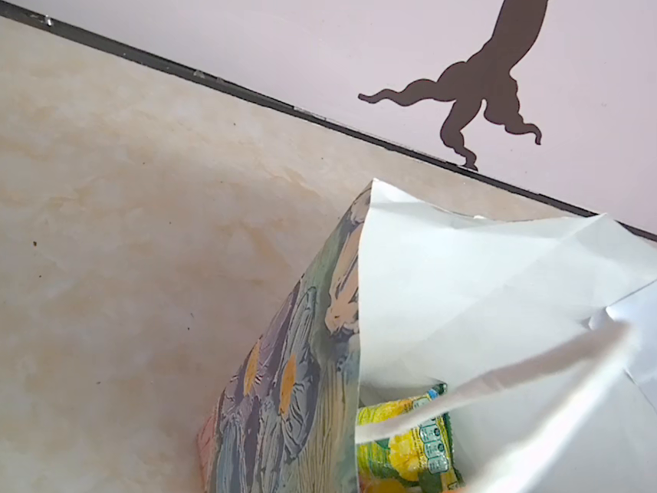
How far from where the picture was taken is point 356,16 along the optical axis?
1.923ft

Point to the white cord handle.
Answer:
(495, 475)

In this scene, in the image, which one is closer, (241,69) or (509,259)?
(509,259)

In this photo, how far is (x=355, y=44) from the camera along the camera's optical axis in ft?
1.989

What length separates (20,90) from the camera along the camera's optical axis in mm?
474

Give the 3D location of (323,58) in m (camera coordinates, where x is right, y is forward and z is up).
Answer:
(-0.010, 0.616, 0.204)

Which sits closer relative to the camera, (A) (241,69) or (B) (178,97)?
(B) (178,97)

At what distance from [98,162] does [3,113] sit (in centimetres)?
9.4

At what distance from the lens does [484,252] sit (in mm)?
225

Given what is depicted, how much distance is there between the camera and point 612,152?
734mm

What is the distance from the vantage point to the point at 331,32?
0.594 meters

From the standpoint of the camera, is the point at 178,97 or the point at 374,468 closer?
the point at 374,468

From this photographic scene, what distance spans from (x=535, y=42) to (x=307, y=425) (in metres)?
0.591

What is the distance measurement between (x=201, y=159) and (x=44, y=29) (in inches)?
9.10

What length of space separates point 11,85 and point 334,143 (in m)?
0.342

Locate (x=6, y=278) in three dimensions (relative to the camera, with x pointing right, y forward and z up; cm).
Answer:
(-24.6, 36.9, -2.3)

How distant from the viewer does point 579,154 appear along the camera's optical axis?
73.4 cm

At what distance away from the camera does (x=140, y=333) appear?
1.275 feet
